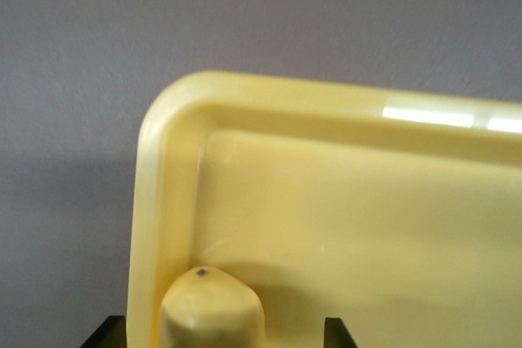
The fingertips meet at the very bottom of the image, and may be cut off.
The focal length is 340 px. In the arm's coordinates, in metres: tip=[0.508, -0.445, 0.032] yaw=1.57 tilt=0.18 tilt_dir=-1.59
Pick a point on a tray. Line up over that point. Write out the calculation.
Tray: pixel (362, 206)
Where the gripper would land: (226, 339)
Error right in the image ≈ 0.070 m
Error up in the image ≈ 0.062 m
Image right, in the arm's axes = (cos(yaw), sin(yaw)) = (cos(1.57), sin(1.57)) = (0.001, 1.000)
Image up, in the arm's axes = (-sin(yaw), cos(yaw)) = (-1.000, 0.001)
Move = error right * image right + error up * image up = 0.070 * (0.001, 1.000) + 0.062 * (-1.000, 0.001) = (-0.062, 0.070) m
Target = tip + move = (0.508, -0.445) + (-0.062, 0.070) = (0.446, -0.375) m
Length of the move = sqrt((-0.062)^2 + 0.070^2) = 0.094 m
Lined up before the move (within 0.02 m)? 0.094 >= 0.02, so no
